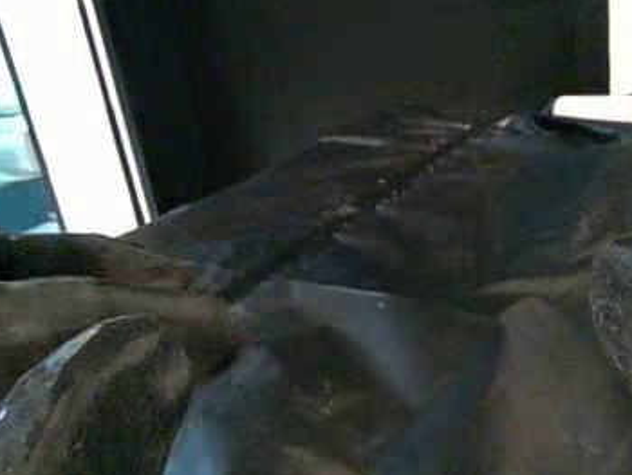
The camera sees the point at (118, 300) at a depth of 14 cm.
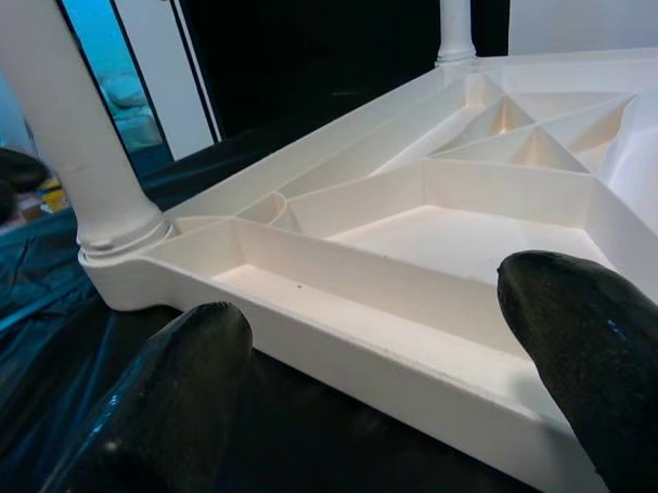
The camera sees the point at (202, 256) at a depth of 25 cm.
